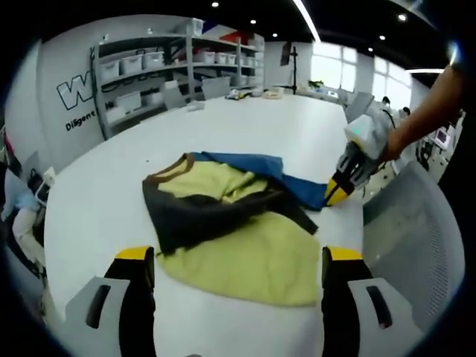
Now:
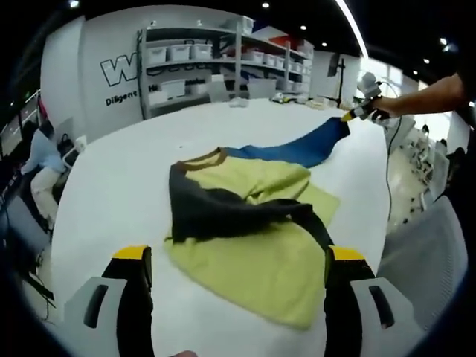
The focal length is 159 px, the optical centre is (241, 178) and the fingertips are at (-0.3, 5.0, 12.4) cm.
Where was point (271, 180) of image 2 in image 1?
[240, 177]
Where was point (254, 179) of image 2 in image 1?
[225, 179]
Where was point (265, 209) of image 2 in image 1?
[242, 205]
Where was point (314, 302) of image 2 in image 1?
[311, 279]
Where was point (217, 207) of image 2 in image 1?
[196, 213]
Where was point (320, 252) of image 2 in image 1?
[303, 233]
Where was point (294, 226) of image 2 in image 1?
[272, 215]
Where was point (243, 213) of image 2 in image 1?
[222, 213]
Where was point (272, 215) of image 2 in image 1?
[250, 209]
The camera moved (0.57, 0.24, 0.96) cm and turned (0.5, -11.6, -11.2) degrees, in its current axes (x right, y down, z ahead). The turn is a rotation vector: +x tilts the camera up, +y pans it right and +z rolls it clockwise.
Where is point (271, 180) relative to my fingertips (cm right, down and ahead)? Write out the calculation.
Match in image 1: (240, 177)
Lens distortion: small
With the camera's turn undone = (240, 177) rotated by (-0.5, 11.6, 11.2) degrees = (272, 181)
Disparity in x = 272 - 271 = 1 px, too small to triangulate
Estimated depth ~ 31.7 cm
Right of the camera = (x - centre x) * depth / focal length = (271 - 241) * 31.7 / 159 = 6.0 cm
Down from the camera = (y - centre y) * depth / focal length = (180 - 178) * 31.7 / 159 = 0.4 cm
Offset = (right, down, depth) - fingertips = (6.0, 0.4, 31.7) - (-0.3, 5.0, 12.4) = (6.3, -4.6, 19.3) cm
Between the fingers? no
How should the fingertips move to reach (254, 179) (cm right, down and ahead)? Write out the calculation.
Match in image 1: (225, 179)
Lens distortion: small
With the camera's turn undone = (225, 179) rotated by (-0.5, 11.6, 11.2) degrees = (257, 180)
Disparity in x = 257 - 254 = 3 px, too small to triangulate
Estimated depth ~ 32.1 cm
Right of the camera = (x - centre x) * depth / focal length = (254 - 241) * 32.1 / 159 = 2.6 cm
Down from the camera = (y - centre y) * depth / focal length = (179 - 178) * 32.1 / 159 = 0.2 cm
Offset = (right, down, depth) - fingertips = (2.6, 0.2, 32.1) - (-0.3, 5.0, 12.4) = (2.9, -4.8, 19.7) cm
Between the fingers? no
